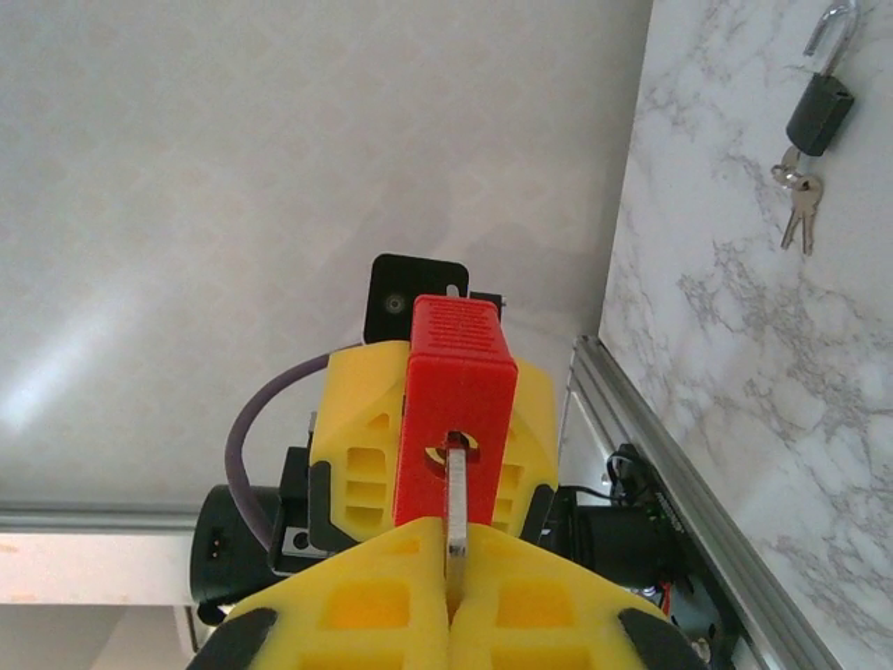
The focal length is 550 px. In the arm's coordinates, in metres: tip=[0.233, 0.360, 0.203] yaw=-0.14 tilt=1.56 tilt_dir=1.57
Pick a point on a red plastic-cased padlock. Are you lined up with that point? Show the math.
Red plastic-cased padlock: pixel (456, 377)
Spot straight below the gripper: right of the picture
Offset right in the picture ~ 0.017 m (as if seen from straight overhead; perspective puts the point's pixel left of the landing spot)
Offset up in the picture ~ 0.027 m
Picture right, in the arm's axes = (cos(yaw), sin(yaw)) = (cos(-0.14), sin(-0.14)) = (0.990, -0.140)
Picture up, in the arm's axes = (-sin(yaw), cos(yaw)) = (0.140, 0.990)
Move = offset right * picture right + offset up * picture up = 0.017 * (0.990, -0.140) + 0.027 * (0.140, 0.990) = (0.021, 0.024) m
Goal = tip + move = (0.233, 0.360) + (0.021, 0.024) = (0.254, 0.384) m
Distance to move = sqrt(0.021**2 + 0.024**2) = 0.032 m
Lined up (within 0.02 m)? 0.032 >= 0.02, so no
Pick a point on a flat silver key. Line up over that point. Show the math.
Flat silver key: pixel (454, 524)
Spot straight below the gripper: right of the picture
Offset right in the picture ~ 0.016 m (as if seen from straight overhead; perspective puts the point's pixel left of the landing spot)
Offset up in the picture ~ -0.007 m
Picture right, in the arm's axes = (cos(yaw), sin(yaw)) = (cos(-0.14), sin(-0.14)) = (0.990, -0.140)
Picture up, in the arm's axes = (-sin(yaw), cos(yaw)) = (0.140, 0.990)
Move = offset right * picture right + offset up * picture up = 0.016 * (0.990, -0.140) + (-0.007) * (0.140, 0.990) = (0.015, -0.009) m
Goal = tip + move = (0.233, 0.360) + (0.015, -0.009) = (0.248, 0.351) m
Distance to move = sqrt(0.015**2 + (-0.009)**2) = 0.017 m
Lined up to begin with (within 0.02 m)? 0.017 < 0.02, so yes
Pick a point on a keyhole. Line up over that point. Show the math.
Keyhole: pixel (454, 447)
Spot straight below the gripper: right of the picture
Offset right in the picture ~ 0.004 m
Offset up in the picture ~ 0.022 m
Picture right, in the arm's axes = (cos(yaw), sin(yaw)) = (cos(-0.14), sin(-0.14)) = (0.990, -0.140)
Picture up, in the arm's axes = (-sin(yaw), cos(yaw)) = (0.140, 0.990)
Move = offset right * picture right + offset up * picture up = 0.004 * (0.990, -0.140) + 0.022 * (0.140, 0.990) = (0.007, 0.021) m
Goal = tip + move = (0.233, 0.360) + (0.007, 0.021) = (0.240, 0.381) m
Distance to move = sqrt(0.007**2 + 0.021**2) = 0.022 m
Lined up to begin with (within 0.02 m)? 0.022 >= 0.02, so no
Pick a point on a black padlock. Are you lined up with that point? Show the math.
Black padlock: pixel (818, 105)
Spot straight below the gripper: right of the picture
Offset right in the picture ~ 0.048 m (as if seen from straight overhead; perspective puts the point's pixel left of the landing spot)
Offset up in the picture ~ 0.223 m
Picture right, in the arm's axes = (cos(yaw), sin(yaw)) = (cos(-0.14), sin(-0.14)) = (0.990, -0.140)
Picture up, in the arm's axes = (-sin(yaw), cos(yaw)) = (0.140, 0.990)
Move = offset right * picture right + offset up * picture up = 0.048 * (0.990, -0.140) + 0.223 * (0.140, 0.990) = (0.079, 0.214) m
Goal = tip + move = (0.233, 0.360) + (0.079, 0.214) = (0.312, 0.574) m
Distance to move = sqrt(0.079**2 + 0.214**2) = 0.228 m
Lined up (within 0.02 m)? 0.228 >= 0.02, so no
